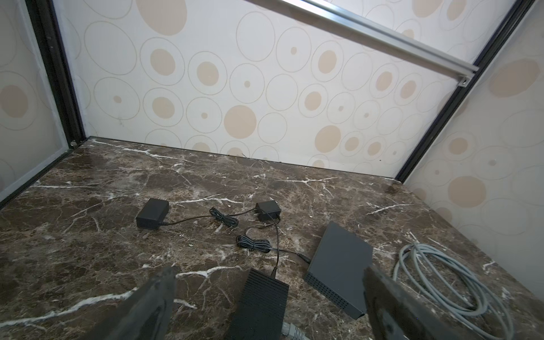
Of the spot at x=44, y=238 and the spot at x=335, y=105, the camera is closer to the spot at x=44, y=238.
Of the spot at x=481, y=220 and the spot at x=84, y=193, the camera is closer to the spot at x=84, y=193.
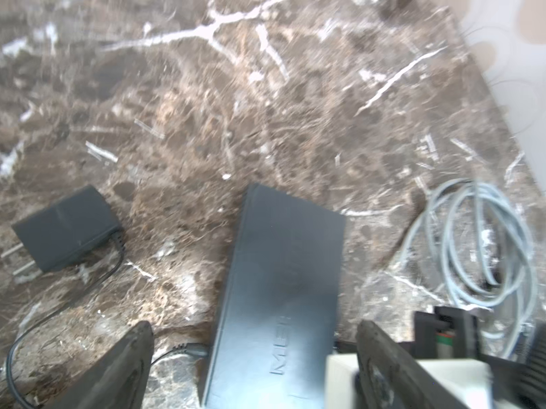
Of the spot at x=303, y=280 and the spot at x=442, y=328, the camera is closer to the spot at x=442, y=328.
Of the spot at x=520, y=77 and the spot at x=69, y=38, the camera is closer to the spot at x=69, y=38.
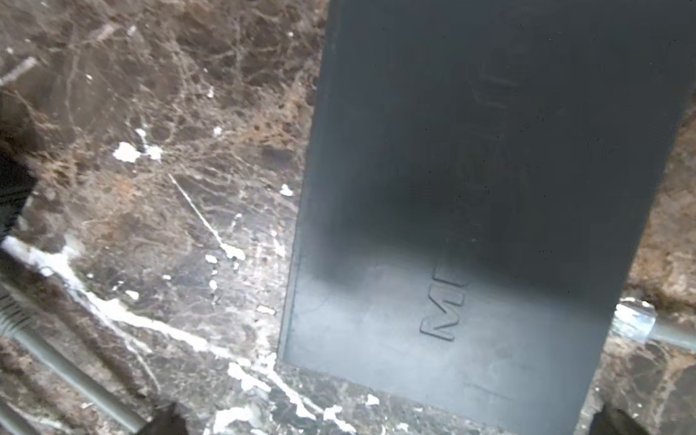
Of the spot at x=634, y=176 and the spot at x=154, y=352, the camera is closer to the spot at x=634, y=176.
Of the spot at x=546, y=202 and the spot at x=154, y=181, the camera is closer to the spot at x=546, y=202.
